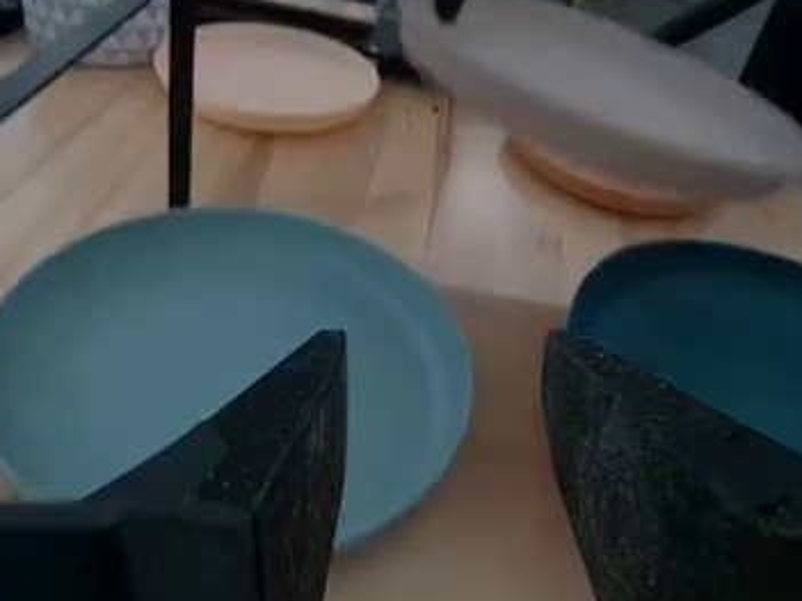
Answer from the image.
fingertip plane to the teal plate at x=163, y=311	18.7 centimetres
the teal plate at x=163, y=311 left/right of gripper	left
